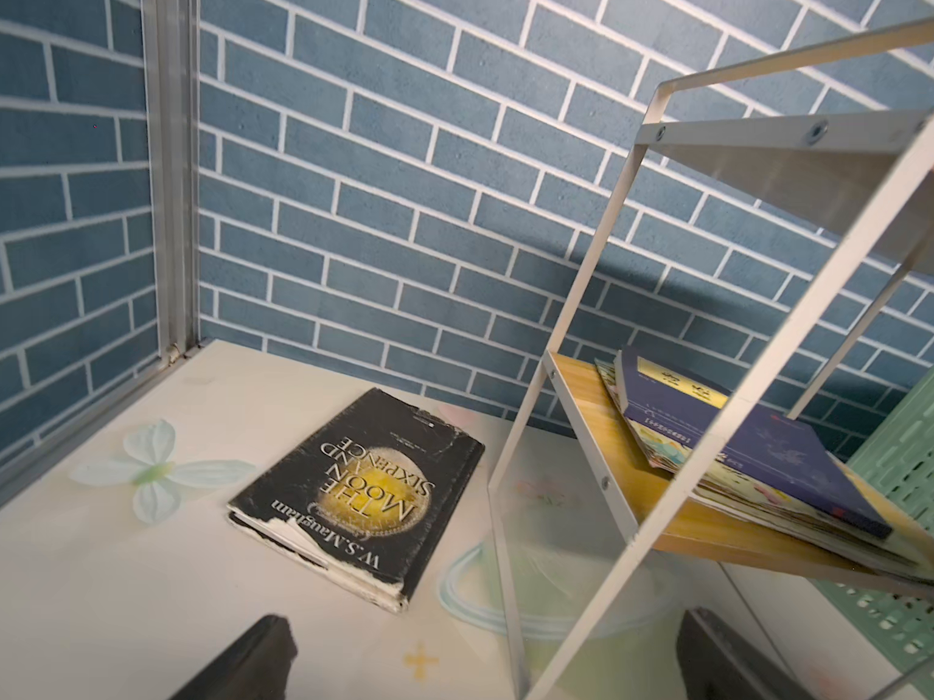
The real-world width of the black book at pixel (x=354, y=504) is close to 14.9 centimetres.
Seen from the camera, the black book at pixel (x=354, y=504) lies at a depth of 34.3 centimetres.
